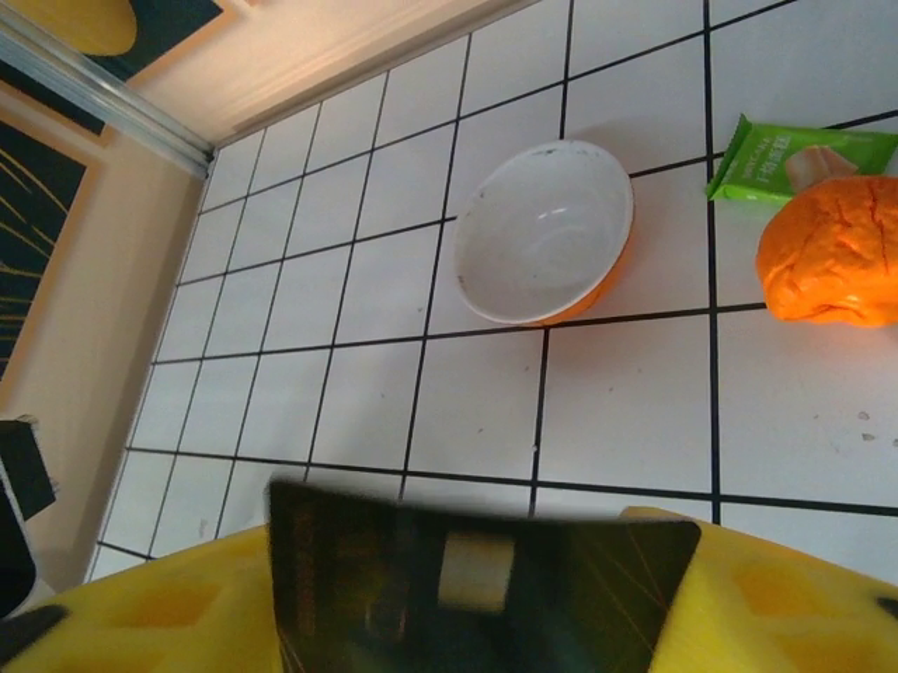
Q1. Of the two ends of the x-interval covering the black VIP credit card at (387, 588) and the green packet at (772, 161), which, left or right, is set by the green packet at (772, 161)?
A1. Right.

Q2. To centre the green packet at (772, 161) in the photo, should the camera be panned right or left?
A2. Right.

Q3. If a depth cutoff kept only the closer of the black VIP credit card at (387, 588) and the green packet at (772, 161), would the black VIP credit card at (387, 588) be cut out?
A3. No.

